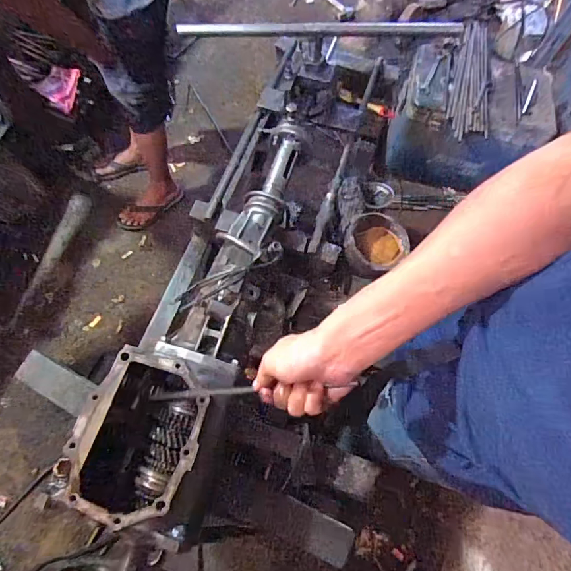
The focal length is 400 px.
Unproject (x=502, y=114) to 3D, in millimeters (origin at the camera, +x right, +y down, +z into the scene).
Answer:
(717, -567, 1321)

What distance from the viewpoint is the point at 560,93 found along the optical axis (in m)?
1.476

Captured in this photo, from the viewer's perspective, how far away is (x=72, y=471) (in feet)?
1.610

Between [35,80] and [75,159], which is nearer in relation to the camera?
[35,80]

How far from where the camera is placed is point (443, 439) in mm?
420

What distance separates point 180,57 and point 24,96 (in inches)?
27.02

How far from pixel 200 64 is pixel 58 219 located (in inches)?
36.27

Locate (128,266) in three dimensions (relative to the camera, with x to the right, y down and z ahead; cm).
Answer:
(-57.8, -6.9, 147.3)

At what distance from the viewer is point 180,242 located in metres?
1.502

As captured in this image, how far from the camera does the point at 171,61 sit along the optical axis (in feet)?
5.774

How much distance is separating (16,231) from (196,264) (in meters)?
1.063

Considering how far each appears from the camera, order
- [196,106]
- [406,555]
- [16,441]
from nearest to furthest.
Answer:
[406,555] < [16,441] < [196,106]

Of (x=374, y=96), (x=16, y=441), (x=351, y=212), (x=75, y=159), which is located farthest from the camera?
(x=75, y=159)

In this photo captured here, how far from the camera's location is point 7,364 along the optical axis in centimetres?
130.2

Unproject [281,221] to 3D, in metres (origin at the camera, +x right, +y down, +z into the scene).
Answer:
(-0.008, -0.115, 0.712)

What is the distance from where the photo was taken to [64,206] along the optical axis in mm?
1580

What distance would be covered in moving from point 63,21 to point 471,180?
4.773 ft

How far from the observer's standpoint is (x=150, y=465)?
54.4 cm

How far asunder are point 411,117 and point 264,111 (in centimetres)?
75.6

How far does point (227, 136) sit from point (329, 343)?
1590 millimetres

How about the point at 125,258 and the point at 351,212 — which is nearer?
the point at 351,212

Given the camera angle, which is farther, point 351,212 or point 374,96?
point 374,96

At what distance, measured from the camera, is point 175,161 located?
166.6 cm
